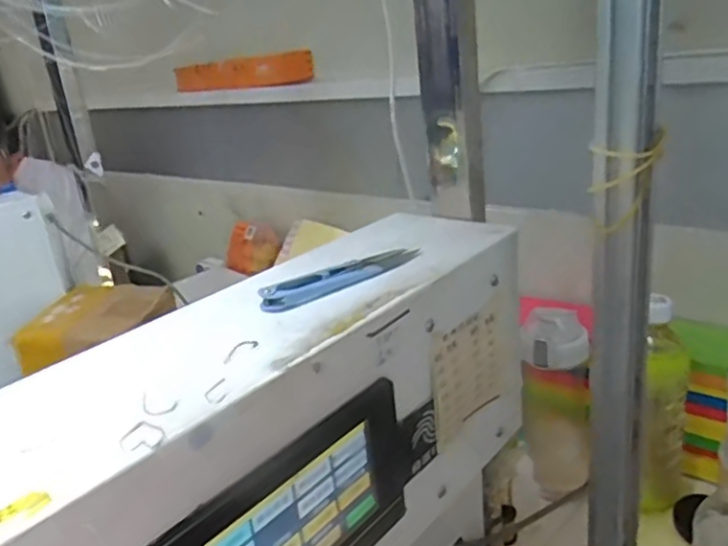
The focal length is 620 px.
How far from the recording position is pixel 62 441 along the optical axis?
22.0 cm

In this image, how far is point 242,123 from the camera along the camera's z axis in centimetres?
95.7

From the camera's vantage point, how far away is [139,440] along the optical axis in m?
0.212

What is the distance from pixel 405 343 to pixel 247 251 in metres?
0.677

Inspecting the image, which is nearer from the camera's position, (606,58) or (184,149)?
(606,58)

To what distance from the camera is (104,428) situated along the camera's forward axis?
0.223 metres

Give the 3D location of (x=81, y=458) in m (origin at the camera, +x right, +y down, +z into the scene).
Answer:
(-0.095, 0.062, 0.208)

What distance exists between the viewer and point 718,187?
64.1cm

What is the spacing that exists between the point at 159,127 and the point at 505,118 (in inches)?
24.24

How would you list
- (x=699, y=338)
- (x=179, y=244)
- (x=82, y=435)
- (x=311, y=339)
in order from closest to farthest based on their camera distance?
(x=82, y=435) → (x=311, y=339) → (x=699, y=338) → (x=179, y=244)

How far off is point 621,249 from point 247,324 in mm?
191

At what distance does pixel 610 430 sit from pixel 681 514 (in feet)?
0.914

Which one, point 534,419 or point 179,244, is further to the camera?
point 179,244

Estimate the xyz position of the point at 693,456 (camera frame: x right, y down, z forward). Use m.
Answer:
(0.316, 0.175, 0.591)

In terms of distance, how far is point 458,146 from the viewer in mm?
392

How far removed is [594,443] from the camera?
36.6cm

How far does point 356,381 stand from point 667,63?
1.320ft

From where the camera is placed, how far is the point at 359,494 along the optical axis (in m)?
0.298

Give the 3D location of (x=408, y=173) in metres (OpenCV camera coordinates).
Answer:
(0.034, -0.077, 0.478)

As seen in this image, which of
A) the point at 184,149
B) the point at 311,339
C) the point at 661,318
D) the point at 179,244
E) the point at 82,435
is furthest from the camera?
the point at 179,244

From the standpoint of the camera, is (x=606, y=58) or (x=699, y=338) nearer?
(x=606, y=58)

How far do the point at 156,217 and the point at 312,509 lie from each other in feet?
3.337

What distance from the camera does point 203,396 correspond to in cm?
23.6
